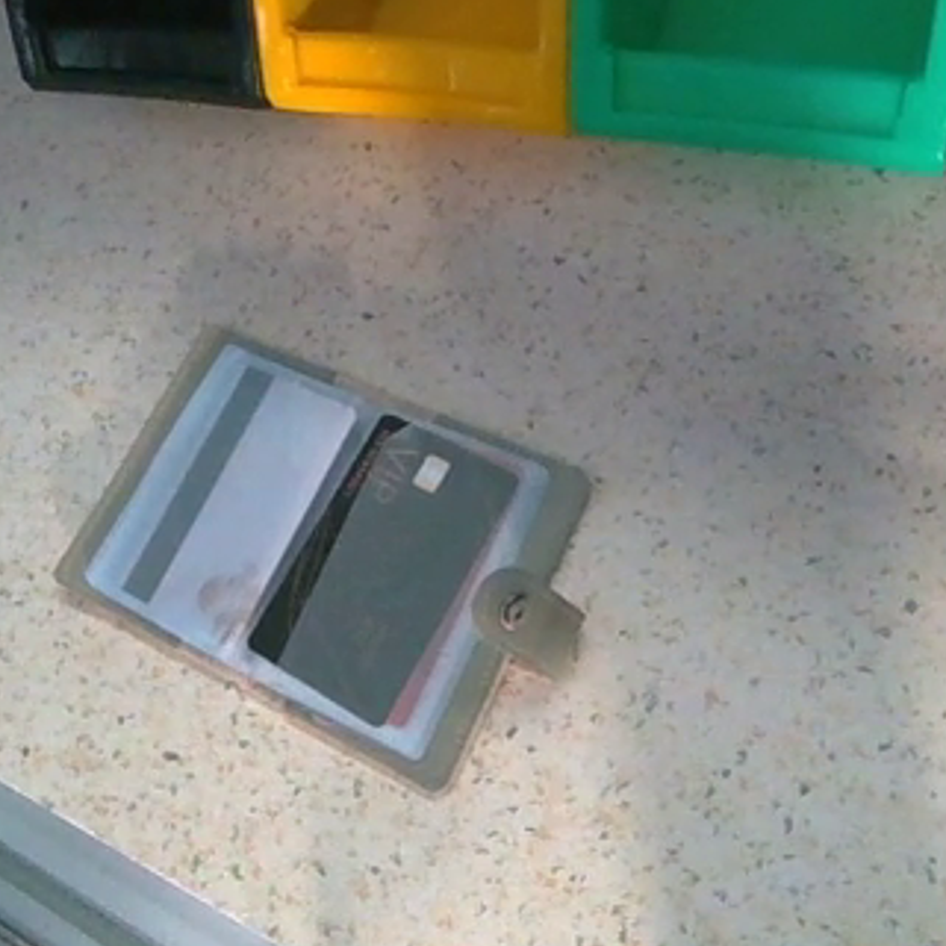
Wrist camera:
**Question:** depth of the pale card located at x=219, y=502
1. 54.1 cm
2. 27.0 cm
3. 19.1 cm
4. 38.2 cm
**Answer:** 4

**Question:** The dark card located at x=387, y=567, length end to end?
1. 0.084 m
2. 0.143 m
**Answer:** 1

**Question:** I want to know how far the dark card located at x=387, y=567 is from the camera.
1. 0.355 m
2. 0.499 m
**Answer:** 1

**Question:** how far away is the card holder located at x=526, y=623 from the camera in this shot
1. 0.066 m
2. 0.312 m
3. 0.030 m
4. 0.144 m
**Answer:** 2

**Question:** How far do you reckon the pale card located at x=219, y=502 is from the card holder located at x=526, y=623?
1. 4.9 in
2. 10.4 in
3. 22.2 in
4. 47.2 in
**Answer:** 1

